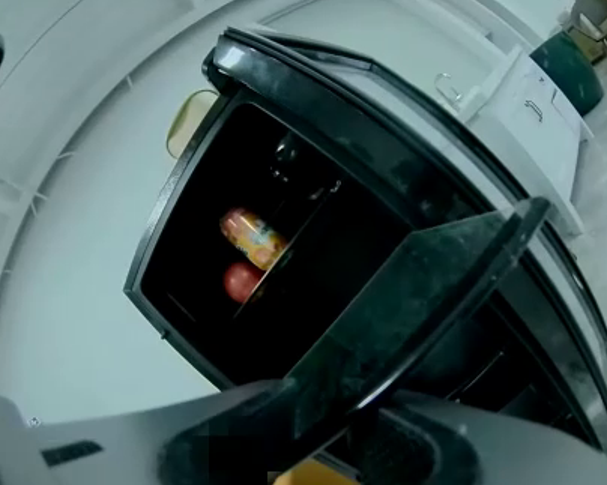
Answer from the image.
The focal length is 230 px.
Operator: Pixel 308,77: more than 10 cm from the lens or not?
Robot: yes
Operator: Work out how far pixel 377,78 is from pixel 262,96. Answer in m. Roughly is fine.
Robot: 0.30 m
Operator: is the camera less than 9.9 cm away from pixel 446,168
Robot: no
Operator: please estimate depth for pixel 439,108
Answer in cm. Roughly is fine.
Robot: 38 cm
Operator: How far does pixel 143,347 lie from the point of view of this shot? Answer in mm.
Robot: 943 mm
